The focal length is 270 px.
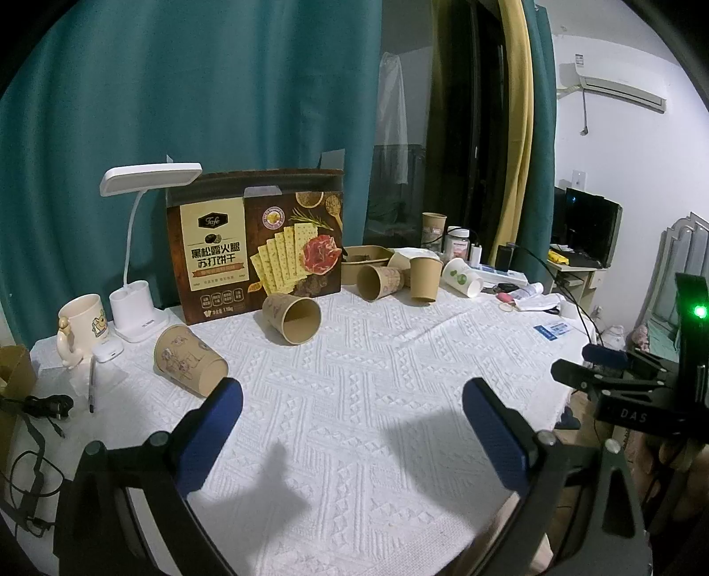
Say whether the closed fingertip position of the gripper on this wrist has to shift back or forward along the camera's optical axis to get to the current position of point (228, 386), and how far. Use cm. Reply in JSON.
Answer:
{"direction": "back", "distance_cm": 3.1}

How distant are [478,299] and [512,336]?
0.500ft

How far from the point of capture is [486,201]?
111.5 cm

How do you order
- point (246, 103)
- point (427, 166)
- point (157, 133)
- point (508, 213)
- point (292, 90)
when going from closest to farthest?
point (157, 133) < point (246, 103) < point (292, 90) < point (508, 213) < point (427, 166)

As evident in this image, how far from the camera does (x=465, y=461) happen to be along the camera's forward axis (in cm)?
23.4

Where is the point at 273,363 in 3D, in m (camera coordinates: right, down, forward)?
(-0.111, 0.088, 0.371)

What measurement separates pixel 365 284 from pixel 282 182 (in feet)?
0.880

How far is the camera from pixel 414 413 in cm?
29.9

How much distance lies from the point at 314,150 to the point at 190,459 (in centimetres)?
62.6

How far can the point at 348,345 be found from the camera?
423 millimetres

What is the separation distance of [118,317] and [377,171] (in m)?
1.416

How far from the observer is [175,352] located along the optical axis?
0.278 metres

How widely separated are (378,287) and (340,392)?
28.2 cm

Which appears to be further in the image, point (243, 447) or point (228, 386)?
point (243, 447)

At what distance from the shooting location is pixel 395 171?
1.399 m

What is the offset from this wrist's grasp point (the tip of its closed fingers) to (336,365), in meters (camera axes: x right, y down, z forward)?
(-0.019, 0.054, 0.247)

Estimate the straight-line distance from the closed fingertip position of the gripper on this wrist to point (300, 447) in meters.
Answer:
0.175

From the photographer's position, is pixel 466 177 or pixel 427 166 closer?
pixel 466 177

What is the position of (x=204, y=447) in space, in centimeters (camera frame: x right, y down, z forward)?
(-5.0, 4.9, 7.3)

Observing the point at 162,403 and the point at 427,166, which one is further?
the point at 427,166

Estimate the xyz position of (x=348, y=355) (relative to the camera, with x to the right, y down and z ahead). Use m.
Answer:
(-0.004, 0.079, 0.400)

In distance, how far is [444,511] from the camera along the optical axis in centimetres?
18.4

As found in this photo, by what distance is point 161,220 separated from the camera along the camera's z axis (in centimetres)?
44.0

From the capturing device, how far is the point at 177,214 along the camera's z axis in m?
0.360

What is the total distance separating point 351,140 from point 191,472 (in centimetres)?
63.7

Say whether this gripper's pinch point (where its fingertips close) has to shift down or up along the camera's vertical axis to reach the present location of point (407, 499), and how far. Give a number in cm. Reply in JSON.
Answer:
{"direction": "down", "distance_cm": 14.8}

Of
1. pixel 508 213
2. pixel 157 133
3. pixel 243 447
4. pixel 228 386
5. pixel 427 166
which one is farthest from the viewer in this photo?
pixel 427 166
